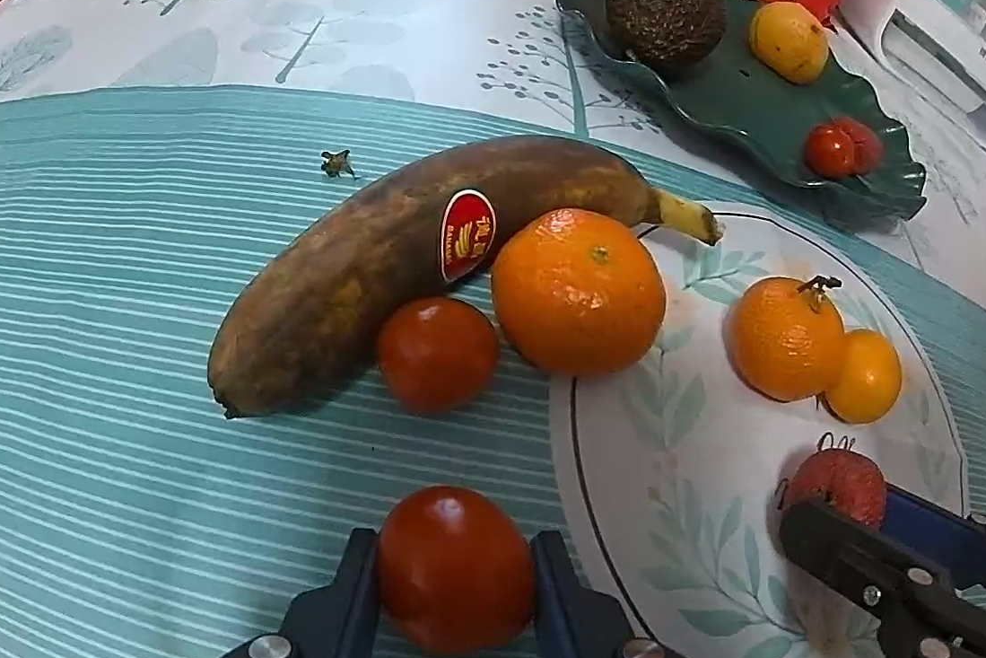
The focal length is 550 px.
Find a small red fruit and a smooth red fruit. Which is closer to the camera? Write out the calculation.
Small red fruit: at (866, 143), depth ~ 20.1 cm
Smooth red fruit: at (452, 560), depth ~ 10.1 cm
Comparison: 10.1 < 20.1
Closer: smooth red fruit
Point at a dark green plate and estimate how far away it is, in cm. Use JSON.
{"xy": [731, 98], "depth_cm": 22.6}
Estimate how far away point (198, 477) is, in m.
0.131
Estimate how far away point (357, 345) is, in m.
0.129
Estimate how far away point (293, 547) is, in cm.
12.8
